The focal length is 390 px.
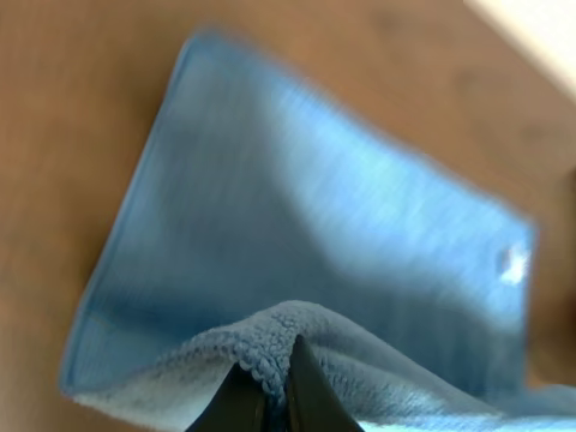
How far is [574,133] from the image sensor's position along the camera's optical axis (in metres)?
0.453

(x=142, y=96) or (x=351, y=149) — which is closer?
(x=142, y=96)

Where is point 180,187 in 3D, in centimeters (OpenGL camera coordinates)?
(-5.1, 1.3, -18.5)

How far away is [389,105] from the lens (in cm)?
28.3

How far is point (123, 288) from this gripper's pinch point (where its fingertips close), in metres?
0.094

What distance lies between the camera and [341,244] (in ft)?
0.766

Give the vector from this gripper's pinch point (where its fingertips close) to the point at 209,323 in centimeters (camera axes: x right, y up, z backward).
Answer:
(-3.2, -1.6, -8.4)

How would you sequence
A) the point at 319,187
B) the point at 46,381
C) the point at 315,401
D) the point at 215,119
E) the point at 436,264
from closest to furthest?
1. the point at 315,401
2. the point at 46,381
3. the point at 215,119
4. the point at 319,187
5. the point at 436,264

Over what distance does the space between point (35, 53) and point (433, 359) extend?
0.916ft

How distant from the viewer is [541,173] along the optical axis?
1.290ft

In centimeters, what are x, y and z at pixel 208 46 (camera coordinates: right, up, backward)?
(-4.3, 9.2, -20.9)

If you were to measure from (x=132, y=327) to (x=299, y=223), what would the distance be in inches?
3.97

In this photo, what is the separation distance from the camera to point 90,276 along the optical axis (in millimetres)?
159

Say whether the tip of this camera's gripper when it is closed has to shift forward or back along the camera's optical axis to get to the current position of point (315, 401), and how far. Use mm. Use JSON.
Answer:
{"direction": "back", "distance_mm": 33}

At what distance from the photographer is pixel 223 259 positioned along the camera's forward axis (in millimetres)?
191

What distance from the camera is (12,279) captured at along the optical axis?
5.67 inches

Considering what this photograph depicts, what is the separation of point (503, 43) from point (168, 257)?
400 millimetres

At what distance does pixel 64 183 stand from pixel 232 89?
98 mm

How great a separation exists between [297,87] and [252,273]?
0.384 feet

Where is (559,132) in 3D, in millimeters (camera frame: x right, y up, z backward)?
(297, 91, -434)

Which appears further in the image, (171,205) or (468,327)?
(468,327)

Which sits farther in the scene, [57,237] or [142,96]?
[142,96]

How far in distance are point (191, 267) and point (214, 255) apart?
0.51 inches

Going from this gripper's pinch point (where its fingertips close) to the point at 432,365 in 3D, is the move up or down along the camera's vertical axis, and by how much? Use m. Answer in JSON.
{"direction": "down", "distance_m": 0.064}

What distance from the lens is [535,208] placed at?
0.375 meters

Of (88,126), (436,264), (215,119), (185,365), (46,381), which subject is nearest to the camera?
(185,365)

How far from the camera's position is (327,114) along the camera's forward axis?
0.245 meters
